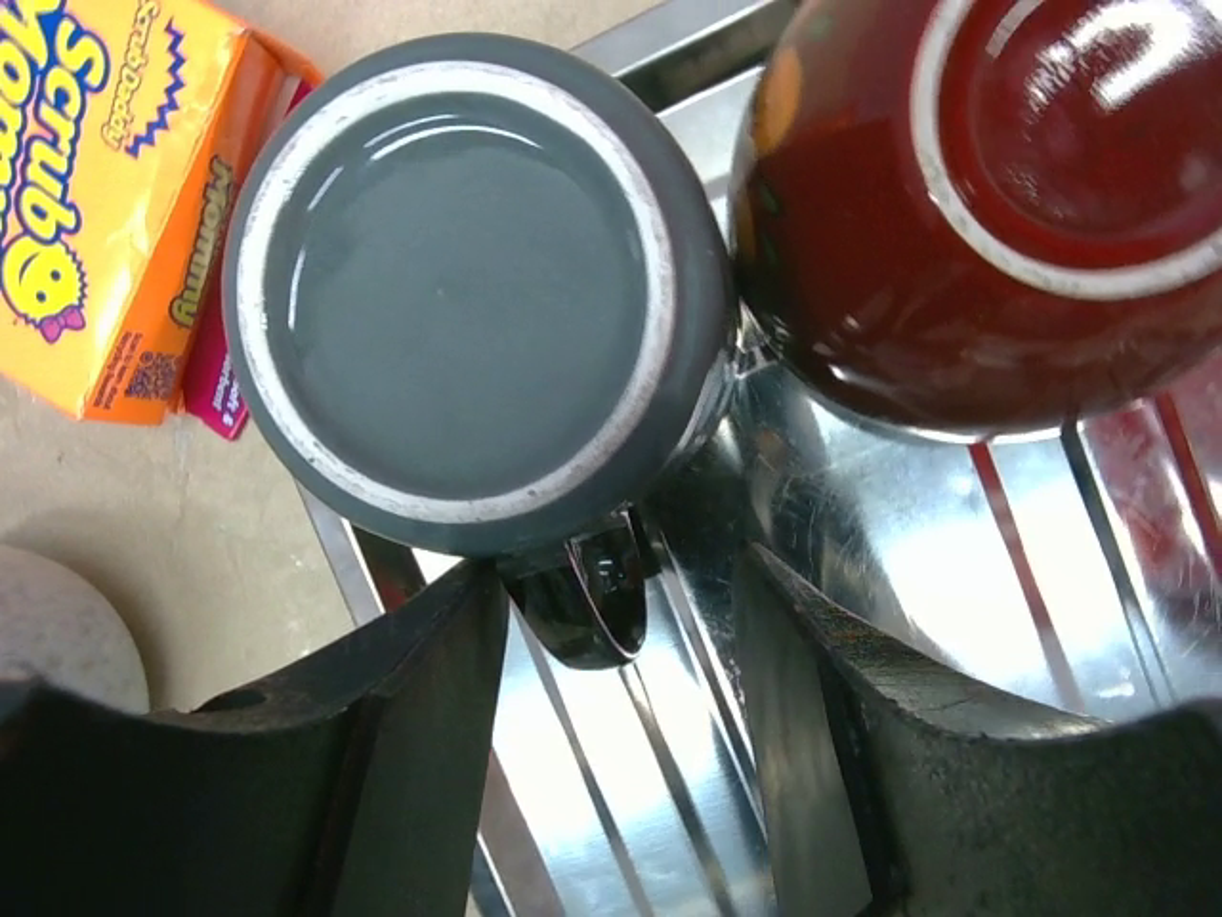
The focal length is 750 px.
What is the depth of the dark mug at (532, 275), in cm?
11.7
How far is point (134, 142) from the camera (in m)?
0.171
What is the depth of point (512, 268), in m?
0.115
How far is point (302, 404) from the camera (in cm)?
12.2
